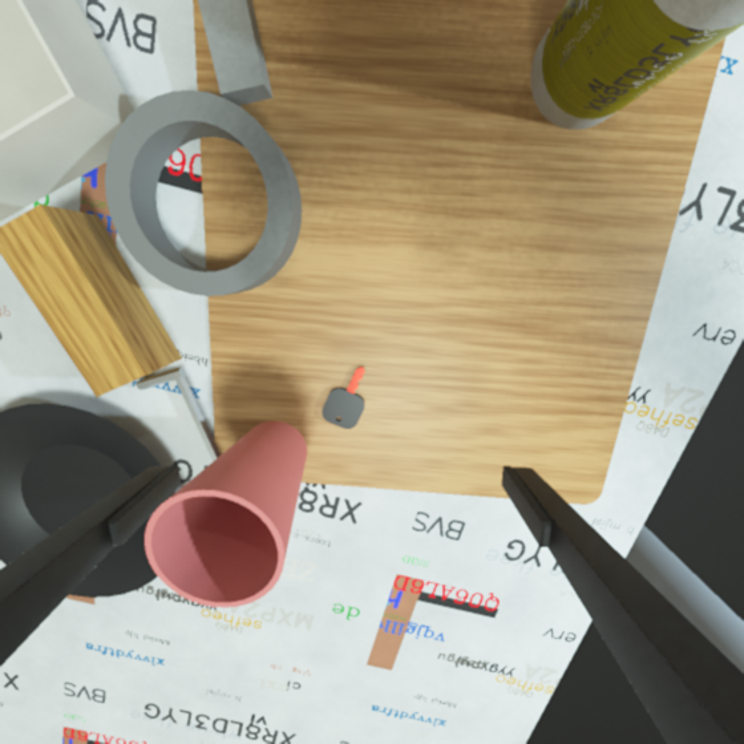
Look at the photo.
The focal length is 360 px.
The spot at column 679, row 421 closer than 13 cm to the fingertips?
no

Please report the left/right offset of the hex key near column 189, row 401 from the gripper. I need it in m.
Around 0.119 m left.

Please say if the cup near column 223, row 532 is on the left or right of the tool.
Pretty sure it's left.

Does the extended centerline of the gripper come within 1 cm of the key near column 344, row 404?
no

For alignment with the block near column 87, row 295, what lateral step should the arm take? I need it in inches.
It's 5.9 in left.

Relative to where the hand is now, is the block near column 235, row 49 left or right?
I'm going with left.

